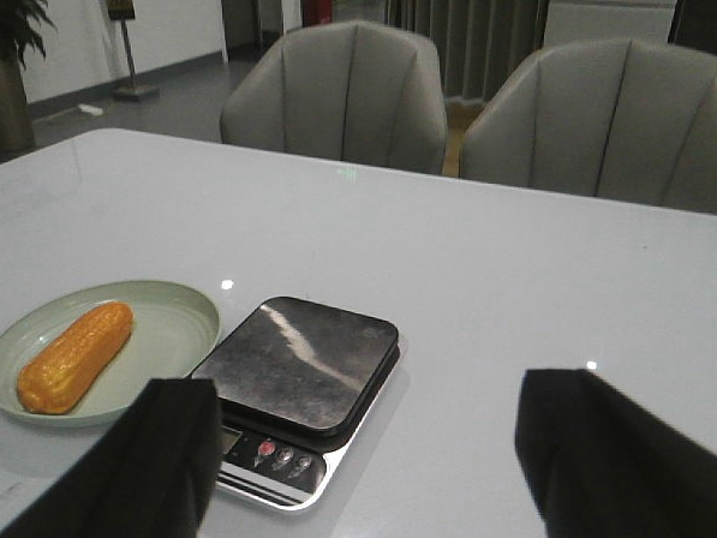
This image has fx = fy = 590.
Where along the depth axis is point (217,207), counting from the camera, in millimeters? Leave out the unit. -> 836
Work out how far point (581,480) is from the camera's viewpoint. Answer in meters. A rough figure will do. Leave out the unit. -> 0.08
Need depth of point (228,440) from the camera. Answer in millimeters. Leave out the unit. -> 425
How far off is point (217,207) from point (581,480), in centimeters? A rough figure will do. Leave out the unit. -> 80
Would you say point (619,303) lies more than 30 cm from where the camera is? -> yes
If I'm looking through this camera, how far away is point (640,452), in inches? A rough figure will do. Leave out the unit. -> 3
